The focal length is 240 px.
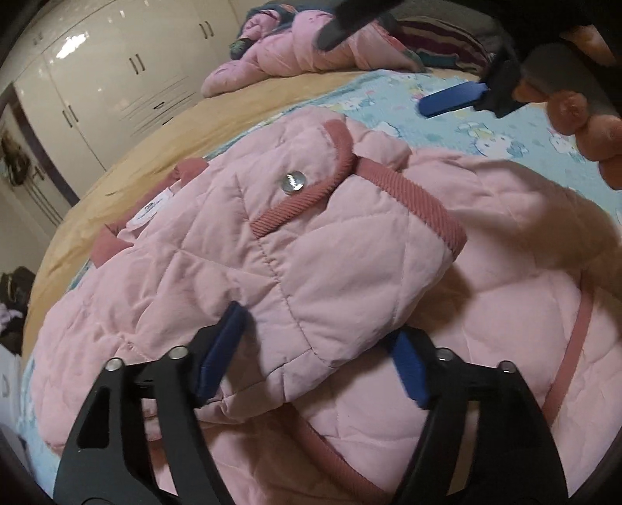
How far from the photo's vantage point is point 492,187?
0.148 meters

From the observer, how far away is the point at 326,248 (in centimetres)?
10.4

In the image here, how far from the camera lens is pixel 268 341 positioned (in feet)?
0.339

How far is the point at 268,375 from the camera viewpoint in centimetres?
9.6

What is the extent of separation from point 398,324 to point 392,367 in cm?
3.1

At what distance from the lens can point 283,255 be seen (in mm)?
118

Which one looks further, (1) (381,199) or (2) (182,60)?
(2) (182,60)

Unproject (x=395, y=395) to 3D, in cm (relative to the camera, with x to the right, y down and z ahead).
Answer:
(4.2, 7.2, 9.5)

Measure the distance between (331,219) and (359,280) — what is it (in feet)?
0.108

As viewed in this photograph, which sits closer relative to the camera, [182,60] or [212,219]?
[212,219]

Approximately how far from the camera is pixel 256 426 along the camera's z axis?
10.3 cm

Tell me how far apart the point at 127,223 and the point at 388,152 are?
379 millimetres

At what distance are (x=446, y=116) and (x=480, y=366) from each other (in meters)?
0.383

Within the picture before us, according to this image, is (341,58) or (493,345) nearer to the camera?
(493,345)

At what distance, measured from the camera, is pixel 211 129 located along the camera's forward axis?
582 millimetres

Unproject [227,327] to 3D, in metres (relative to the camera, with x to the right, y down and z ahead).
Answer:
(-0.034, 0.033, 0.091)

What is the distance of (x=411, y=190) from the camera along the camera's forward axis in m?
0.099

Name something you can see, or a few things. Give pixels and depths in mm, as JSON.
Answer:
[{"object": "jacket", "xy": [486, 311], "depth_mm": 102}, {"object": "sleeve", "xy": [331, 249], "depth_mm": 103}]
